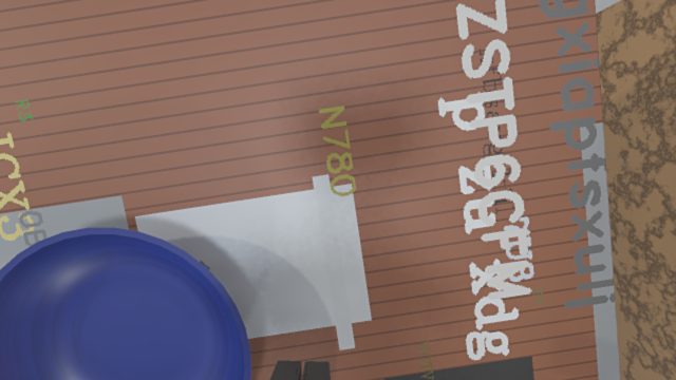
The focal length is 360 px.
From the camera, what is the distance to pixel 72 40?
16.7cm

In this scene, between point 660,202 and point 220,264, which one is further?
point 660,202

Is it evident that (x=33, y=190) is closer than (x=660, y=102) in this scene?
Yes

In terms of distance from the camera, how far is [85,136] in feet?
0.565

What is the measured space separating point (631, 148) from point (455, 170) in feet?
1.499

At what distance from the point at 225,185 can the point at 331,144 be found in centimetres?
5.6

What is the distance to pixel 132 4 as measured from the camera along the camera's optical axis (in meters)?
0.166

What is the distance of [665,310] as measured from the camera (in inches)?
18.35

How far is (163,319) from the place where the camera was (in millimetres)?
179

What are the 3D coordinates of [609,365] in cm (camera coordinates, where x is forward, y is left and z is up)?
(19.0, -14.5, -9.3)

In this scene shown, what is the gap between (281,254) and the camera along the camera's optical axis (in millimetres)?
180

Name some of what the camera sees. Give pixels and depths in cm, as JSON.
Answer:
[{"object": "bowl", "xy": [116, 312], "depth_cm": 17.8}]

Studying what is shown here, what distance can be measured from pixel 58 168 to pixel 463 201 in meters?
0.199

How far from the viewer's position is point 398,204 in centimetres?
17.8

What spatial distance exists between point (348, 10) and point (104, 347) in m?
0.205

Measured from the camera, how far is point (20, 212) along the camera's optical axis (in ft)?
0.576

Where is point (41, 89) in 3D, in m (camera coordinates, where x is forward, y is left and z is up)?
(0.169, 0.141, 0.048)
